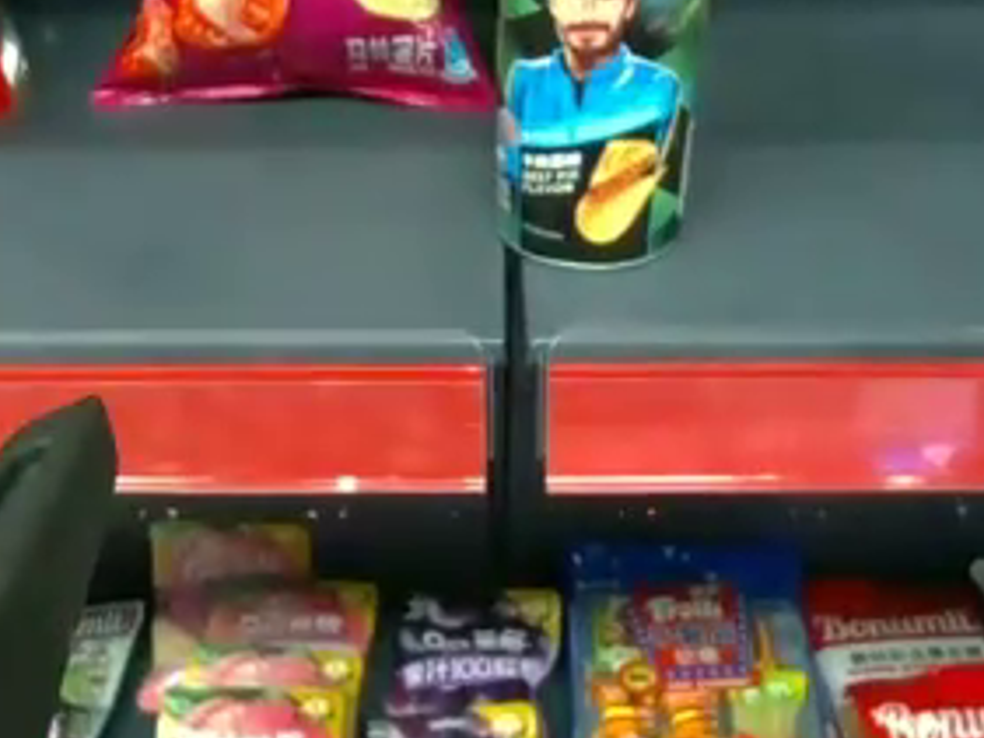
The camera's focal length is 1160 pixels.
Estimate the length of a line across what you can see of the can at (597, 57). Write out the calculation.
Physical span ≈ 6.0 cm
Opposite edges: (499, 57), (698, 57)
Apparent span = 698 - 499 = 199 px
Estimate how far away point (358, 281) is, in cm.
37.2
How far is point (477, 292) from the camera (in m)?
0.370
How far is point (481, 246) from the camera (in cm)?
39.3
